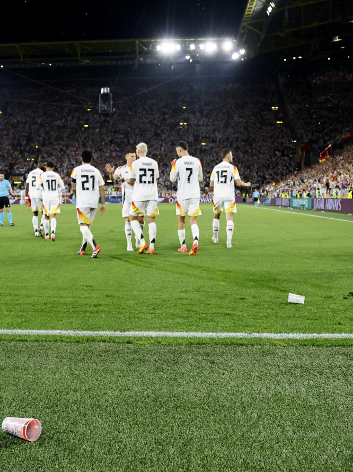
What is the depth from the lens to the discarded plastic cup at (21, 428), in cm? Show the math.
Opposite edges: (1, 428), (41, 430)
Actual span across the view ~ 19.0 cm
Span in the image = sqrt((41 - 1)**2 + (430 - 428)**2) = 40 px
Focal length ~ 410 px
Depth = focal length * actual span / span in the image = 410 * 19.0 / 40 = 194.8 cm
